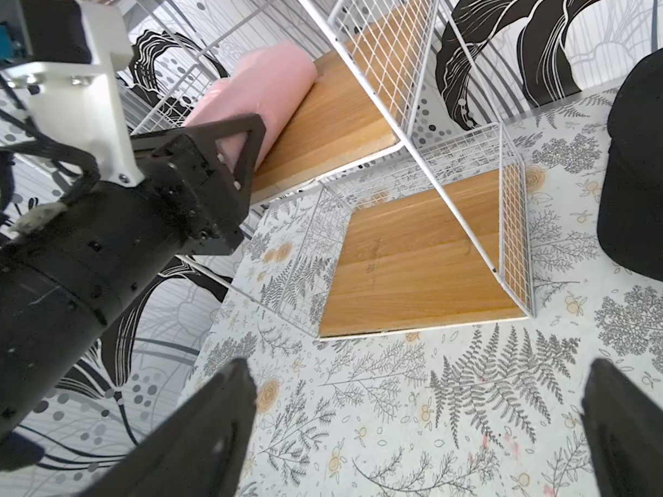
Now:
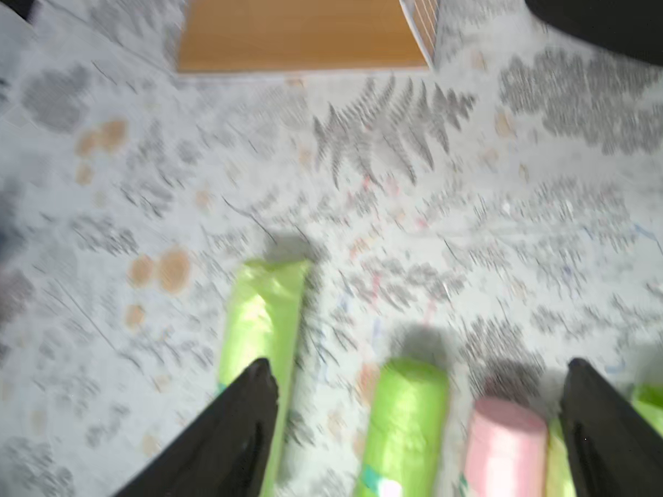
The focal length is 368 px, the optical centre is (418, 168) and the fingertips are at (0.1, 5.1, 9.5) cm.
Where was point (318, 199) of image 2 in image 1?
[441, 461]
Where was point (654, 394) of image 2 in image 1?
out of view
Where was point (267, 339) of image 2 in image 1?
out of view
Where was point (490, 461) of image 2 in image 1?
out of view
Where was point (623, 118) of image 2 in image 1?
out of view
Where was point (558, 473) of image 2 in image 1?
out of view
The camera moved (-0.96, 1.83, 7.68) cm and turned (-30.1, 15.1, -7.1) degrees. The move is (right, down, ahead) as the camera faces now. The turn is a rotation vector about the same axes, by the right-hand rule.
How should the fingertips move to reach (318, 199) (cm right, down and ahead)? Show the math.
Match in image 1: (441, 461)
Lens distortion: small, but non-square pixels can throw off triangulation
Depth by eye ≈ 33.4 cm
Right of the camera ≈ -9.0 cm
Down from the camera ≈ 2.6 cm
Offset = (right, down, depth) - fingertips = (-9.0, 2.6, 33.4) - (0.1, 5.1, 9.5) = (-9.1, -2.5, 23.9) cm
Between the fingers? no
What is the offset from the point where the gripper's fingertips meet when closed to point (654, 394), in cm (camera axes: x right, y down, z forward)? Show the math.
Match in image 1: out of view, so can't triangulate
Depth by eye ≈ 23.0 cm
Right of the camera ≈ 14.8 cm
Down from the camera ≈ 13.2 cm
Offset = (right, down, depth) - fingertips = (14.8, 13.2, 23.0) - (0.1, 5.1, 9.5) = (14.7, 8.1, 13.5) cm
Between the fingers? no
